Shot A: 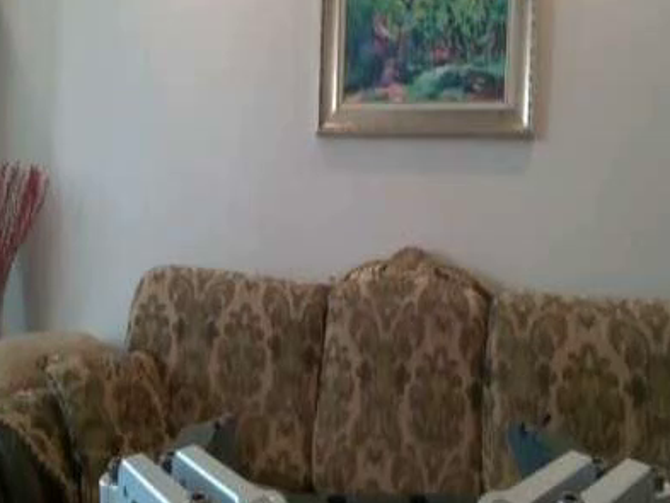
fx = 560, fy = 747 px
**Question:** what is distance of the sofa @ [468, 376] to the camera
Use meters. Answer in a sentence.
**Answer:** That's 1.74 metres.

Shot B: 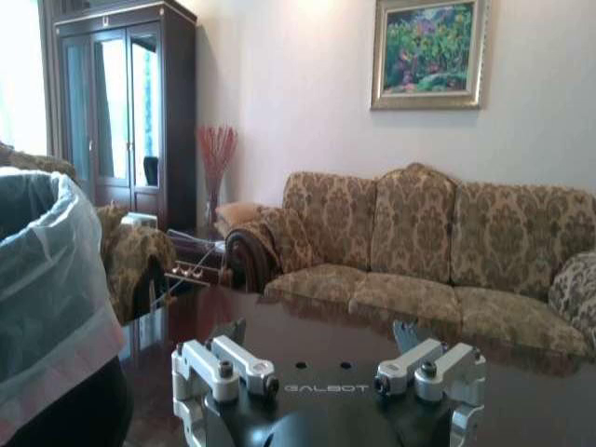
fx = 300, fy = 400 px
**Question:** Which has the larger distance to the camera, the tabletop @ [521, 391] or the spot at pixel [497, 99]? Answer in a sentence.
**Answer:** The spot at pixel [497, 99] is the farther one.

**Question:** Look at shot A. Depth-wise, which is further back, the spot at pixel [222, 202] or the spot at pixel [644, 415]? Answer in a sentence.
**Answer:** That would be the spot at pixel [222, 202].

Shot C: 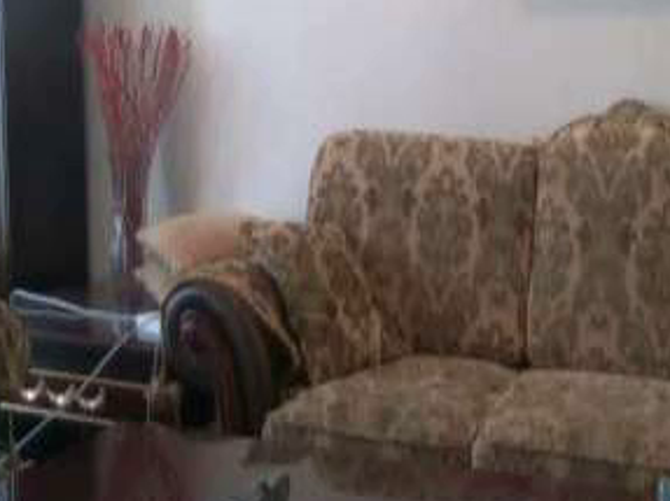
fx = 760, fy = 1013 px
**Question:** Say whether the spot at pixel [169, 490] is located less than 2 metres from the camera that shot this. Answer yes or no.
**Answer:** Yes.

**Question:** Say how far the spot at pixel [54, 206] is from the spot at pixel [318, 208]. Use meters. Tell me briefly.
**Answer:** Approximately 1.23 metres.

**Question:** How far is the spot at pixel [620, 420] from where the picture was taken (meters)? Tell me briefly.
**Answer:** Roughly 1.66 metres from the viewpoint.

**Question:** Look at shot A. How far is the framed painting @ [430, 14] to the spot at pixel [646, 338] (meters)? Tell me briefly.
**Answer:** Approximately 1.12 metres.

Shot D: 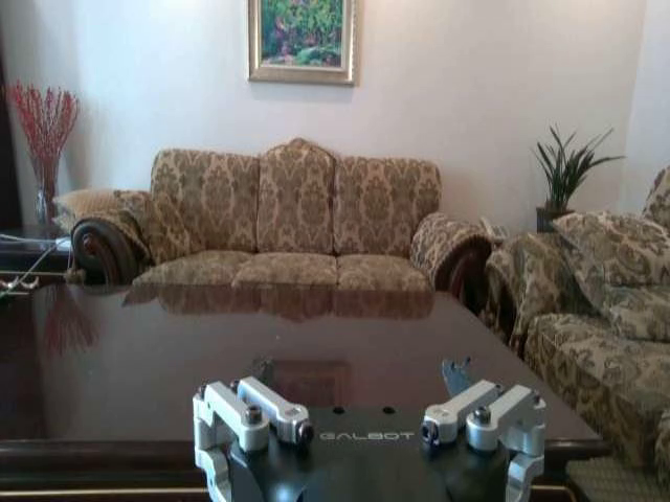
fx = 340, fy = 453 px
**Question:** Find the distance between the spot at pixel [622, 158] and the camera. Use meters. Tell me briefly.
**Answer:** Close to 2.76 metres.

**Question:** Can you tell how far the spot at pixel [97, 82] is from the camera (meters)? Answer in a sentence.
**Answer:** That's 2.58 metres.

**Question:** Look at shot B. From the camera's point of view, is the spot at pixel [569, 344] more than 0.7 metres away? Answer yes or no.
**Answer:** Yes.

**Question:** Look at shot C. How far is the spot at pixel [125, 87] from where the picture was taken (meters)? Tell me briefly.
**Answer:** About 3.00 metres.

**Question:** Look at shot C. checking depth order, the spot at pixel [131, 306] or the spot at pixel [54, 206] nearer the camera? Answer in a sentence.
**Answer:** The spot at pixel [131, 306] is closer.

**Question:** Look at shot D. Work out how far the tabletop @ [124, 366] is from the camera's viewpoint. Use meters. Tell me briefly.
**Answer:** Roughly 0.86 metres.

